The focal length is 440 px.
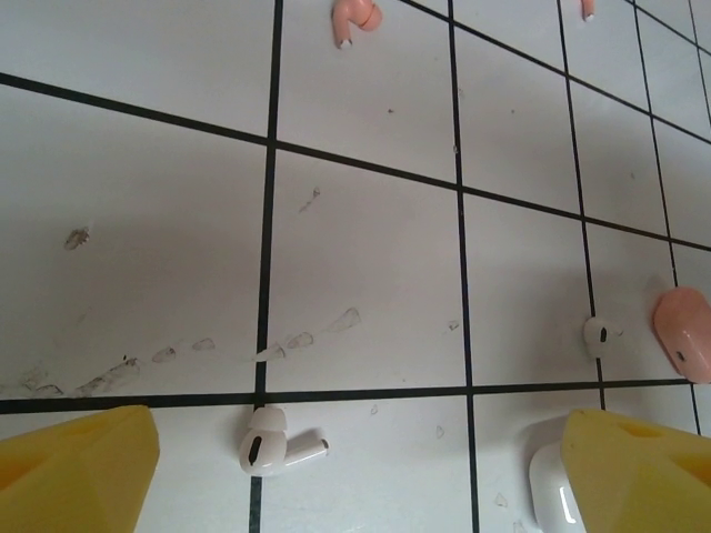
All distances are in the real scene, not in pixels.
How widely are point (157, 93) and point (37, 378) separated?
4.09 inches

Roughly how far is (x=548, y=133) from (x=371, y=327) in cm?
17.7

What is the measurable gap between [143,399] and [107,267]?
0.146 feet

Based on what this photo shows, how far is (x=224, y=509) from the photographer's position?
0.146 m

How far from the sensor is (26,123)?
139 millimetres

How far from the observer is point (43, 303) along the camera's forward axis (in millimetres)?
133

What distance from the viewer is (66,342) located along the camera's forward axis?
13.3cm

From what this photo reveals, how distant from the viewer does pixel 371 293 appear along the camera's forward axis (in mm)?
189

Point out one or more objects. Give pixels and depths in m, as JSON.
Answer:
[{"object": "pink case", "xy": [688, 334], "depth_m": 0.272}, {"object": "pink earbud", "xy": [356, 17], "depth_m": 0.208}]

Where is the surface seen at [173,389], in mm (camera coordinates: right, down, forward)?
(-60, 40, 146)

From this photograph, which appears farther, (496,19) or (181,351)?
(496,19)

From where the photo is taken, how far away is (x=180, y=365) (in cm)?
14.8

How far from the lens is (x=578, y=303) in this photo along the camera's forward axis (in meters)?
0.254

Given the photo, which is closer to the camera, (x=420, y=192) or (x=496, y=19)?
(x=420, y=192)

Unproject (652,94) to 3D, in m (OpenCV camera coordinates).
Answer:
(0.237, -0.138, 0.345)

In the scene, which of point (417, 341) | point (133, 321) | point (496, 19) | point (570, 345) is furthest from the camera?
point (496, 19)

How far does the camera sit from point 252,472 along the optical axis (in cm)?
14.6

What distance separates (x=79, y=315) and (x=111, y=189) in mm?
43
